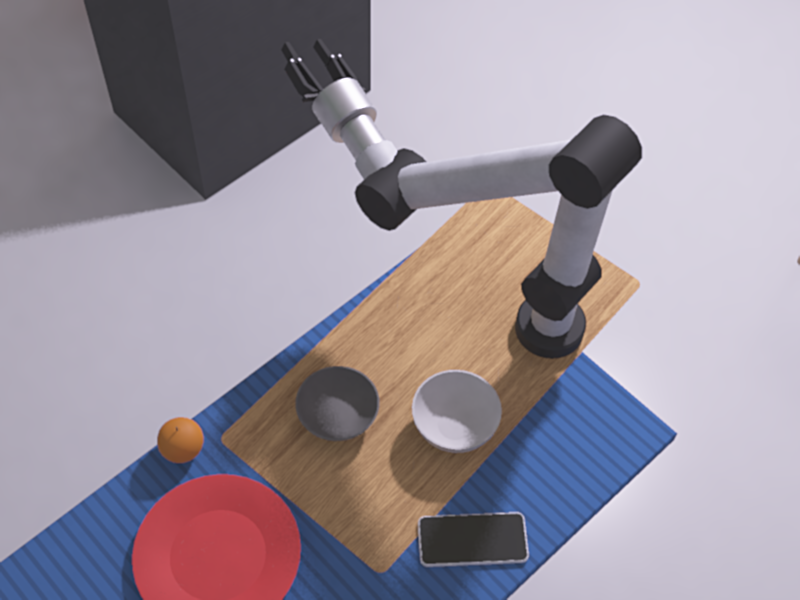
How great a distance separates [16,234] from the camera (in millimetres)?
2887

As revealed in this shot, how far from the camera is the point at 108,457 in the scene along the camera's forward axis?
2.56 metres

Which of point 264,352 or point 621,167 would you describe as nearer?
point 621,167

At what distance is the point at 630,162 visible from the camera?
60.86 inches

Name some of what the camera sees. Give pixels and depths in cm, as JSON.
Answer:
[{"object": "plate", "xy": [217, 543], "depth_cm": 171.4}]

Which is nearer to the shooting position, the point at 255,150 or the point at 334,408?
the point at 334,408

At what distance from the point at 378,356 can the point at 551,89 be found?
153.3 centimetres

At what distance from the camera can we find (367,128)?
1.78 metres

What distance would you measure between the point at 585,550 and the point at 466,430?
78.1cm

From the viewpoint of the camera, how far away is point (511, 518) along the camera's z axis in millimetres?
1742

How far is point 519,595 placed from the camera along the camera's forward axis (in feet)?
7.92

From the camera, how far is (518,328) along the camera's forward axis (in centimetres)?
190.0

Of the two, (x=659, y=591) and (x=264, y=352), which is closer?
(x=659, y=591)

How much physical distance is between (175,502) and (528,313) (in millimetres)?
641

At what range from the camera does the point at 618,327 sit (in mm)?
2779

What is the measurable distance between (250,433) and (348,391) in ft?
0.55

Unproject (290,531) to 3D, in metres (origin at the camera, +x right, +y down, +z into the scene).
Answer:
(-0.162, 0.343, 1.714)

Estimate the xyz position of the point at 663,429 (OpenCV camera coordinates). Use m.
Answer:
(0.419, 0.206, 1.839)
